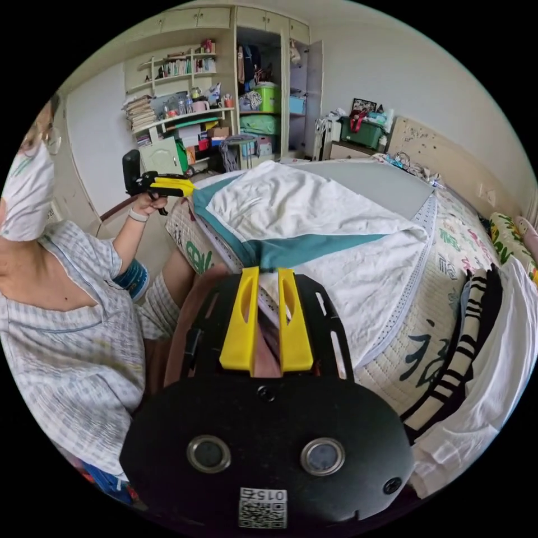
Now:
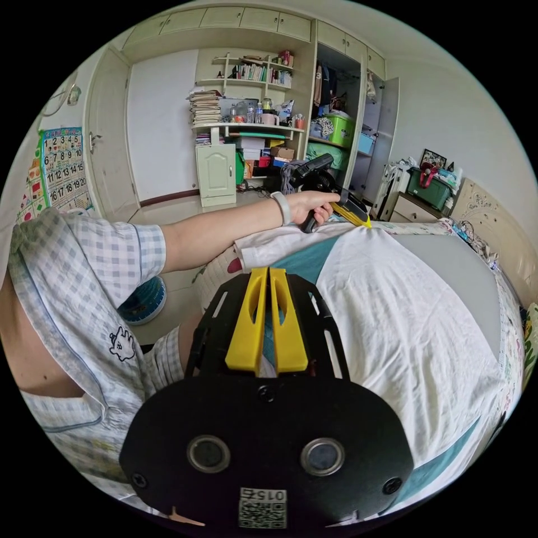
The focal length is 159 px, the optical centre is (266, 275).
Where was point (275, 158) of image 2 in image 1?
[212, 138]
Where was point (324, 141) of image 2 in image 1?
[254, 112]
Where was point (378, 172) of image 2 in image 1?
[311, 128]
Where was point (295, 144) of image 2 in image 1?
[228, 121]
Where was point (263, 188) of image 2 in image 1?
[209, 168]
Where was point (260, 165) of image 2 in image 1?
[200, 148]
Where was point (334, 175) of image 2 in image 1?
[272, 140]
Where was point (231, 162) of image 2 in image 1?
[174, 154]
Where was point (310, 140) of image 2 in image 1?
[242, 115]
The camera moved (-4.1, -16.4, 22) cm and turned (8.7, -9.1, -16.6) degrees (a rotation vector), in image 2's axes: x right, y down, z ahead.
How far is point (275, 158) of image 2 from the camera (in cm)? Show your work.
In image 1: (212, 138)
Lens distortion: too large to triangulate
Estimated depth ≈ 164.3 cm
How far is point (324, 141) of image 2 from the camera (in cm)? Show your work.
In image 1: (254, 112)
Lens distortion: too large to triangulate
Estimated depth ≈ 155.3 cm
